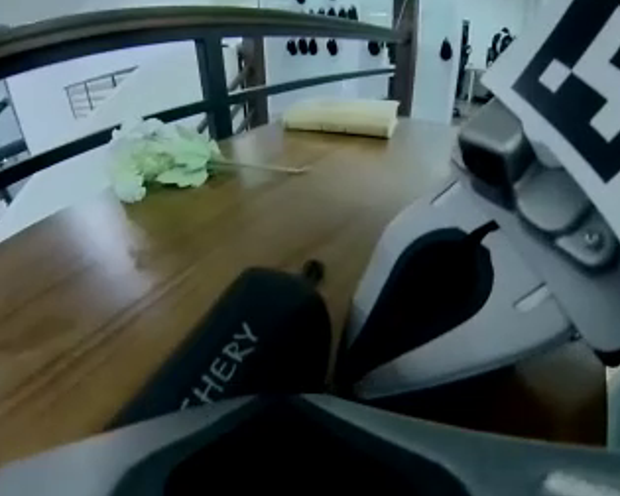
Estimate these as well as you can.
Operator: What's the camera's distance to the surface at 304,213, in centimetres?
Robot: 31.1 cm
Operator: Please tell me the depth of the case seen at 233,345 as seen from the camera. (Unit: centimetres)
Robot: 11.6 cm
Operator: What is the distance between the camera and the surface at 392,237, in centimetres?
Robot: 14.7 cm
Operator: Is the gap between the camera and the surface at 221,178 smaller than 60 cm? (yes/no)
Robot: yes
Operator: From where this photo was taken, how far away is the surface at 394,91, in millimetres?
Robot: 1730 mm
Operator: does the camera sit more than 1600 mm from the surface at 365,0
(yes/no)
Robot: yes
